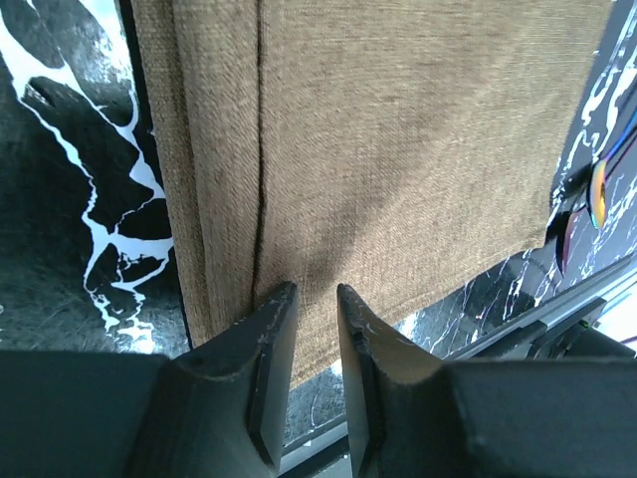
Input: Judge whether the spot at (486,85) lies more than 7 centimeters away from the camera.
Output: Yes.
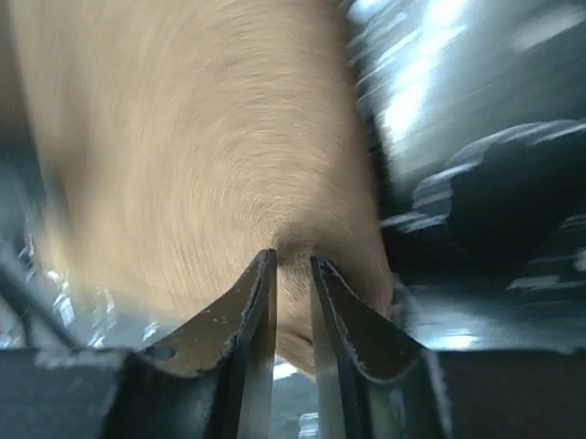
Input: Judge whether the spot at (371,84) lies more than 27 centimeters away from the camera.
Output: No.
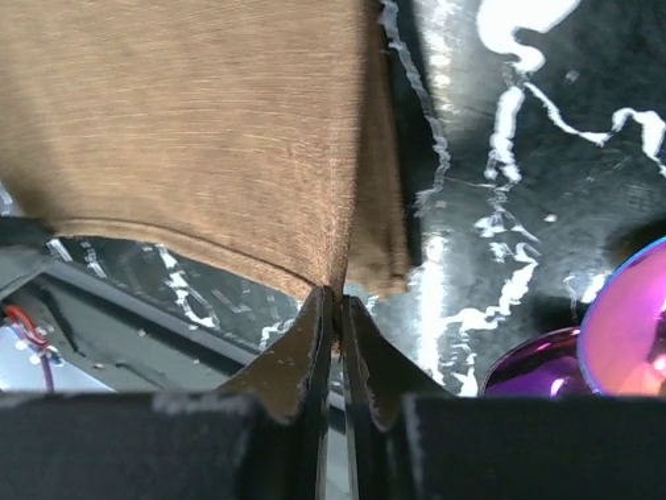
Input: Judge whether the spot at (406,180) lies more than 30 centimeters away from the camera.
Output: No.
